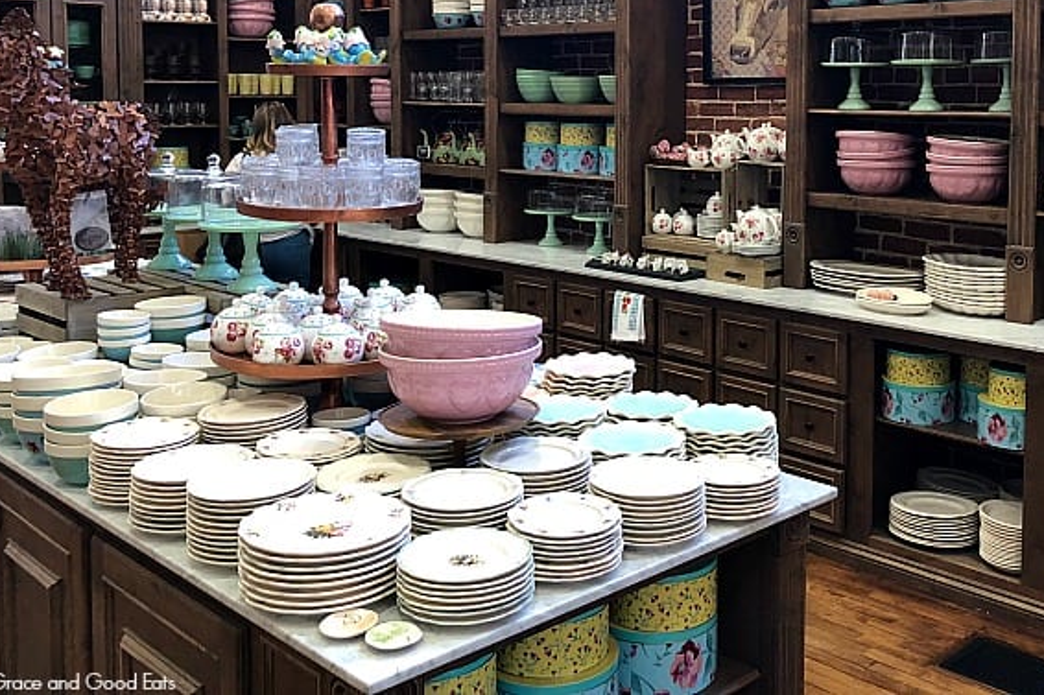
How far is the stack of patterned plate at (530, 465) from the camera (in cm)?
226.0
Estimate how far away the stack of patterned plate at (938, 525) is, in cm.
397.1
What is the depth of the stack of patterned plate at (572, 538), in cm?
195.1
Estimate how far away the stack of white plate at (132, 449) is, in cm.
225.6
